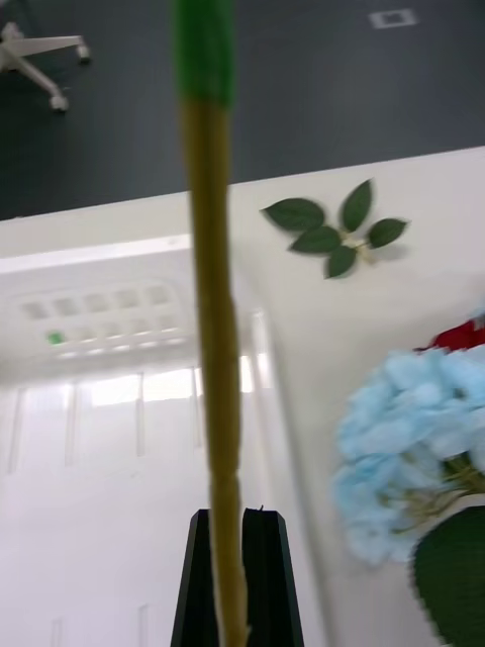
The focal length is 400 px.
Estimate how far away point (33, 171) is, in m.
1.624
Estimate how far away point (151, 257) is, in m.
0.291
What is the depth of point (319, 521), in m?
0.307
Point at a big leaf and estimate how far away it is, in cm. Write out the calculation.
Location: (290, 214)
Edge pixels: (267, 214), (323, 214)
Size in the image = 323 − 267 = 56 px
True size ≈ 6.4 cm
Depth = focal length × true size ÷ size in the image = 400 × 6.4 ÷ 56 = 45.7 cm
